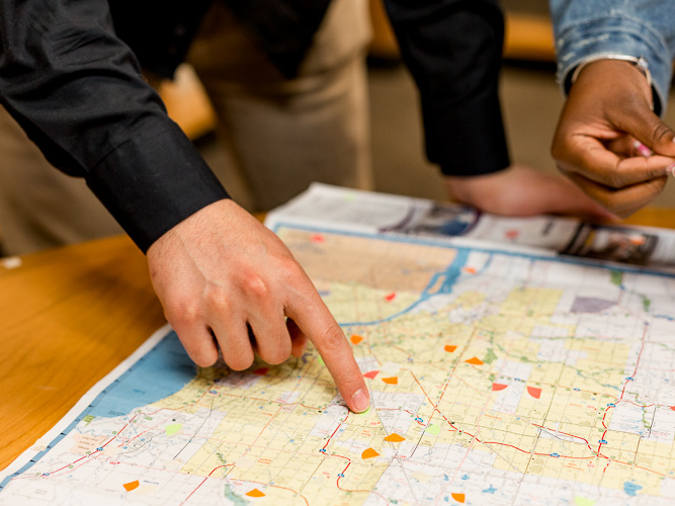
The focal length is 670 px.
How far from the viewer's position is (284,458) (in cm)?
53

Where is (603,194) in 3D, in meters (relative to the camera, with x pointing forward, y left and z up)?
(0.74, -0.30, 0.06)

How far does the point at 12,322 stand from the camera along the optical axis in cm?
75

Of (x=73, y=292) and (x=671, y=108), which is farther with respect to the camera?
(x=671, y=108)

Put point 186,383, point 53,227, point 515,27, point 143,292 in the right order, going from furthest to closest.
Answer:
1. point 515,27
2. point 53,227
3. point 143,292
4. point 186,383

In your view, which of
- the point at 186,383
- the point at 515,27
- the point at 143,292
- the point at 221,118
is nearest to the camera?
the point at 186,383

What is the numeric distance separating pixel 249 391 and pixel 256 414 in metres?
0.04

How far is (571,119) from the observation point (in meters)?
0.74

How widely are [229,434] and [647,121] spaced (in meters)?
0.51

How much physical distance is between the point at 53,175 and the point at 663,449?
94cm

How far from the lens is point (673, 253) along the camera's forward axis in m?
0.80

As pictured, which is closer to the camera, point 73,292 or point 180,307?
point 180,307

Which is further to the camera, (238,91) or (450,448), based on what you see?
(238,91)

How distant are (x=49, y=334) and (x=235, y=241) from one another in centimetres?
29

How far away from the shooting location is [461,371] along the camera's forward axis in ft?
2.04

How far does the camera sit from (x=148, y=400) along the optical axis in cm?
62

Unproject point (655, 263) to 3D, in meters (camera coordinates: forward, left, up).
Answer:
(0.78, -0.37, -0.01)

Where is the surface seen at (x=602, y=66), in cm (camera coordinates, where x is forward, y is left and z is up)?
(75, -30, 21)

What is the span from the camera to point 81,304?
0.79 meters

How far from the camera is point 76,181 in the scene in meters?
1.08

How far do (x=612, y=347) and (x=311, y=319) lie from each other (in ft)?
0.97

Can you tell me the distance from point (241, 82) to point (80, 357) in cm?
70

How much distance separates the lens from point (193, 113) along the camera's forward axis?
7.88ft
